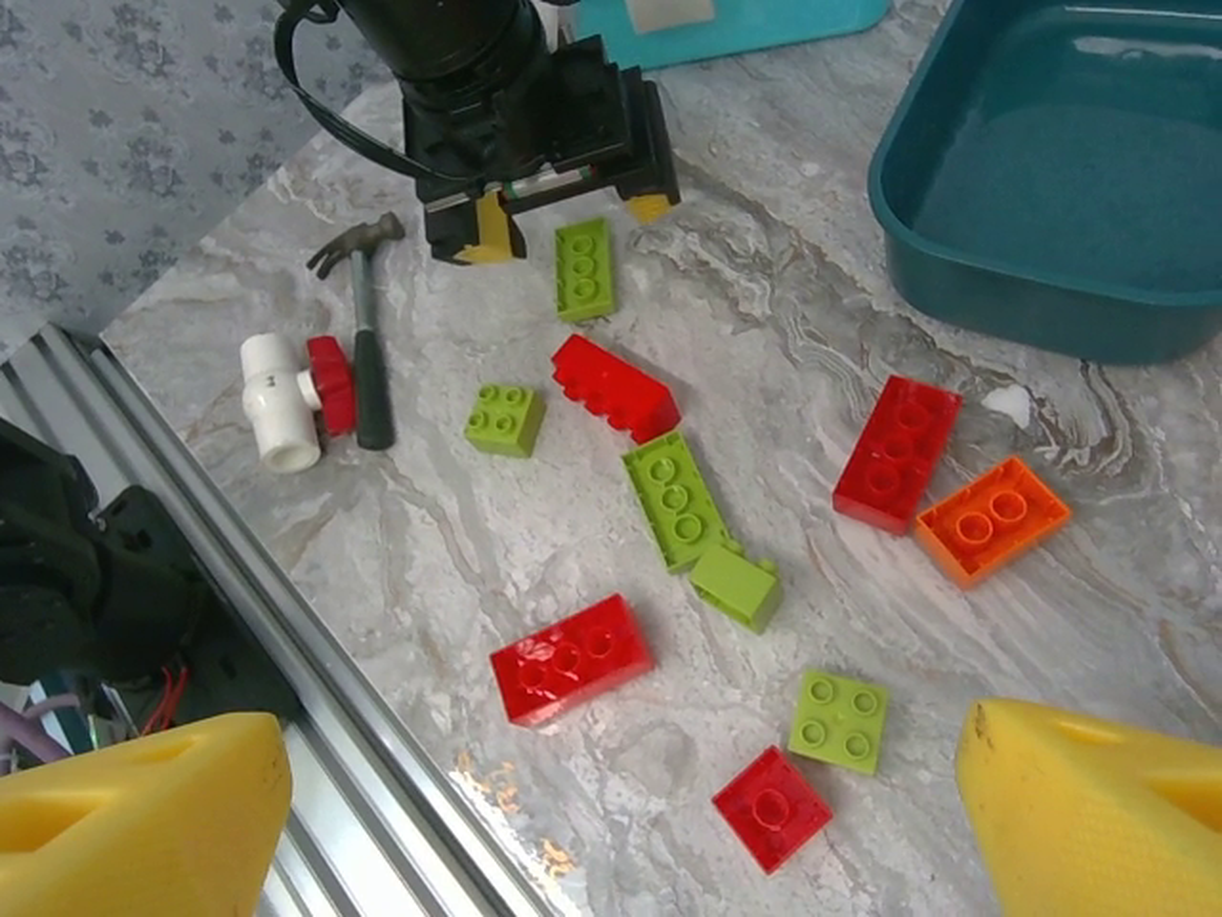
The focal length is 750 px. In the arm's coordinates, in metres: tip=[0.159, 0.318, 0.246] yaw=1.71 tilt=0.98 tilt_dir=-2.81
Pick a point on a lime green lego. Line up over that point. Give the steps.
Lime green lego: at (842, 711)
Where the gripper would land: (785, 824)
Offset right in the picture: about 0.026 m
Offset up in the picture: about 0.038 m
Picture right, in the arm's axes = (cos(yaw), sin(yaw)) = (cos(1.71), sin(1.71)) = (-0.139, 0.990)
Picture up, in the arm's axes = (-sin(yaw), cos(yaw)) = (-0.990, -0.139)
Move = offset right * picture right + offset up * picture up = 0.026 * (-0.139, 0.990) + 0.038 * (-0.990, -0.139) = (-0.041, 0.020) m
New position = tip + move = (0.159, 0.318) + (-0.041, 0.020) = (0.118, 0.338) m
Length of the move = sqrt((-0.041)^2 + 0.020^2) = 0.046 m
Lined up before the move (within 0.02 m)? 0.046 >= 0.02, so no
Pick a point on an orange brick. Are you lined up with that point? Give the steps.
Orange brick: at (1007, 511)
Where the gripper would land: (785, 824)
Offset right in the picture: about 0.102 m
Offset up in the picture: about 0.110 m
Picture right, in the arm's axes = (cos(yaw), sin(yaw)) = (cos(1.71), sin(1.71)) = (-0.139, 0.990)
Picture up, in the arm's axes = (-sin(yaw), cos(yaw)) = (-0.990, -0.139)
Move = offset right * picture right + offset up * picture up = 0.102 * (-0.139, 0.990) + 0.110 * (-0.990, -0.139) = (-0.123, 0.086) m
New position = tip + move = (0.159, 0.318) + (-0.123, 0.086) = (0.036, 0.404) m
Length of the move = sqrt((-0.123)^2 + 0.086^2) = 0.150 m
Lined up (within 0.02 m)? 0.150 >= 0.02, so no
